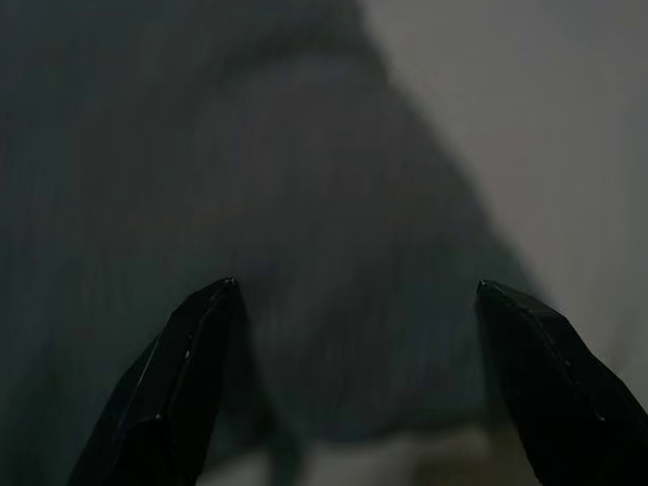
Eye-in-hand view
What's the length of the vector from the pillow at pixel (334, 305) to the spot at (474, 412)? -> 44 mm
Depth estimate for the spot at (95, 351), please. -> 100 mm
Does the pillow at pixel (334, 305) sit beyond the 50 mm mark from the camera? Return a boolean. -> True
Depth reading at the spot at (603, 415)? -> 65 mm
